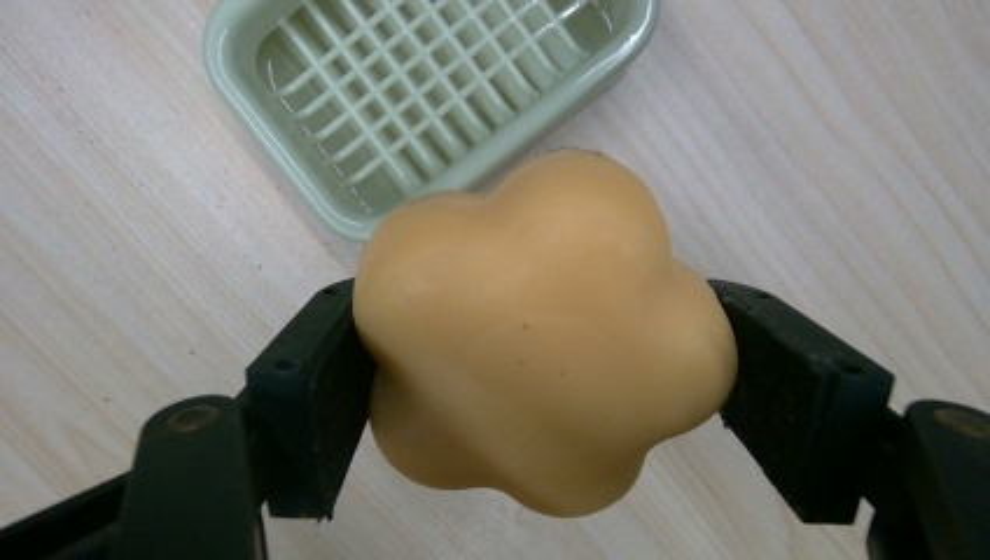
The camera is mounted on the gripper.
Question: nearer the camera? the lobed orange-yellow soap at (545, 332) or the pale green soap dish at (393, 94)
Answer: Looks like the lobed orange-yellow soap.

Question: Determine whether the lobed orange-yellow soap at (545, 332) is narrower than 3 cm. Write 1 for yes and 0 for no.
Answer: 0

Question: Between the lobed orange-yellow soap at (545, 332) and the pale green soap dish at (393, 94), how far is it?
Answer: About 12.3 cm.

